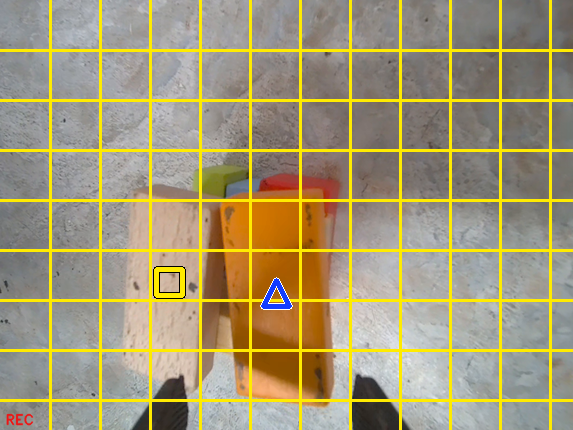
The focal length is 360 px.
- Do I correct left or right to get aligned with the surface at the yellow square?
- left
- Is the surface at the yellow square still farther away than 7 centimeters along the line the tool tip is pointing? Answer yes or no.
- no
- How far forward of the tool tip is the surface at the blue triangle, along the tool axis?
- 1.8 centimeters
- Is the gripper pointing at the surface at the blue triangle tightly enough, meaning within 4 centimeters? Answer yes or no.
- yes
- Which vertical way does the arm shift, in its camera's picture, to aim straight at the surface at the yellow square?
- up
